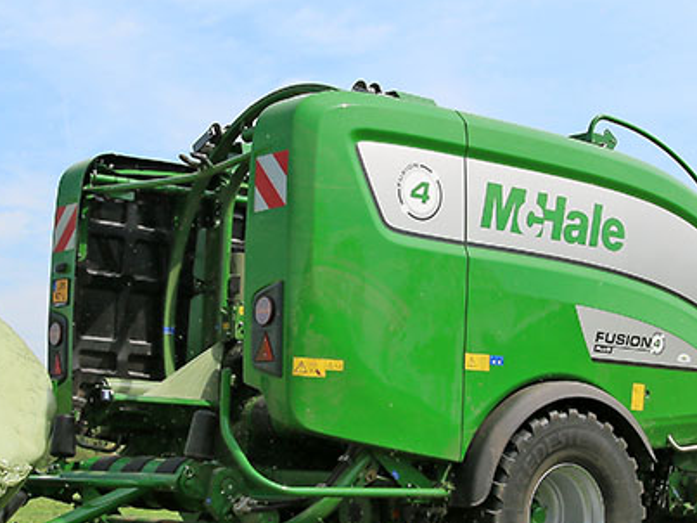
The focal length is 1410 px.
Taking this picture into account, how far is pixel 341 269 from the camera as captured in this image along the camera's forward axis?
653cm

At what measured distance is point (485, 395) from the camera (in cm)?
701

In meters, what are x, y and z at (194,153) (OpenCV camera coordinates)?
(-0.87, -0.61, 8.03)

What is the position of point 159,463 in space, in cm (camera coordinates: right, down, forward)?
(-96, 102, 715)

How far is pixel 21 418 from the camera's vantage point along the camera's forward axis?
280 inches

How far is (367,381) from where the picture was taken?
661cm

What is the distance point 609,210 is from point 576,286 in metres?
0.52

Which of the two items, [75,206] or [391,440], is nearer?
[391,440]

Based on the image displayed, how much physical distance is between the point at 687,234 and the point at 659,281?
1.30 feet

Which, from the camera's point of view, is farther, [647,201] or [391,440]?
[647,201]

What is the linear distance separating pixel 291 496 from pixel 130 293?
6.75 ft

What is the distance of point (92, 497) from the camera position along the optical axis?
23.8ft

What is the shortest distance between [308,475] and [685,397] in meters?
2.44

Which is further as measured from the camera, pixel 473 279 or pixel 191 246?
pixel 191 246

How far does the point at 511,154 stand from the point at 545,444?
58.2 inches

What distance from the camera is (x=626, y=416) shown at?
7.52 meters

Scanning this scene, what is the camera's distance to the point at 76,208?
792cm

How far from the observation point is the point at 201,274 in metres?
8.24

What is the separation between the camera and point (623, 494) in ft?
24.4

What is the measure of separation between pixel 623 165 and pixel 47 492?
3579 mm

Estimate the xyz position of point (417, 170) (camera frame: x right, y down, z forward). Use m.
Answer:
(0.33, -0.44, 6.85)
